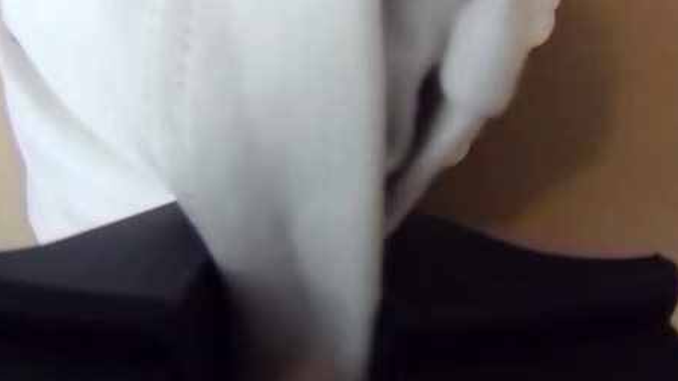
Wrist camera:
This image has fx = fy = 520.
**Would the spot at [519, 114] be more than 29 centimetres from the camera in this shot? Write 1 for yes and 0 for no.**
0

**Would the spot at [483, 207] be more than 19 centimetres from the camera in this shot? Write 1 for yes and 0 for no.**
0

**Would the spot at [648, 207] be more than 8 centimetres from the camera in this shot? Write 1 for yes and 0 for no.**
1

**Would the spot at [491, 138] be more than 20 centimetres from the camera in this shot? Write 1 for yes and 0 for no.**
0

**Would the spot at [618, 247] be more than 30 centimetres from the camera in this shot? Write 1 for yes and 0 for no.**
0

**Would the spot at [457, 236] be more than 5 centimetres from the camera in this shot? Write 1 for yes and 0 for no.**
1

